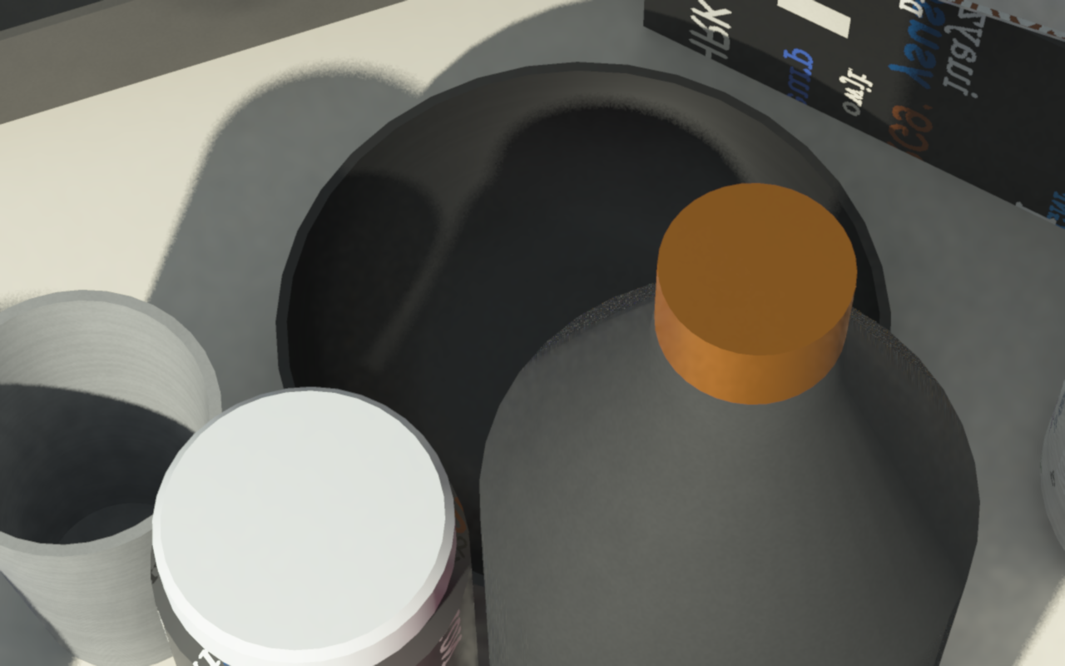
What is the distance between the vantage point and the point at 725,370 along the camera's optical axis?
1.335 feet

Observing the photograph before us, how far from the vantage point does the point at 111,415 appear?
69.4cm

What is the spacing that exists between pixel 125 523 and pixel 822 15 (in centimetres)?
23.6

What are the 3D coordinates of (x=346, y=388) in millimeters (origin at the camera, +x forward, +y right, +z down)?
(730, -50, 15)

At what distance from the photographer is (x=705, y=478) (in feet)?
1.41

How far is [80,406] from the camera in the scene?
2.261 ft

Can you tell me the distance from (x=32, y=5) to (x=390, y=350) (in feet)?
0.54

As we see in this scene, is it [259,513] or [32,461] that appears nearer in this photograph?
[259,513]

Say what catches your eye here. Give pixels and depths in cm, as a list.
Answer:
- cup (93, 461): 71.0 cm

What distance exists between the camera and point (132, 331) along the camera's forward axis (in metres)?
0.66

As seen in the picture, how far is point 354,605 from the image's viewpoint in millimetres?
570

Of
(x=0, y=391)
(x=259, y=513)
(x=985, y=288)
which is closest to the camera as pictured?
(x=259, y=513)

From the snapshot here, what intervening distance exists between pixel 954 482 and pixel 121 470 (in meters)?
0.31

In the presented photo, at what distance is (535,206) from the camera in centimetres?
76.7

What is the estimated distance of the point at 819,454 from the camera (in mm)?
428

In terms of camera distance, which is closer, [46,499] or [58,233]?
[46,499]

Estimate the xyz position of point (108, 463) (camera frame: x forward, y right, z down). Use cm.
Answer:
(71.2, -11.1, 3.4)

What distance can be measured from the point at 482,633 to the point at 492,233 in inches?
4.67
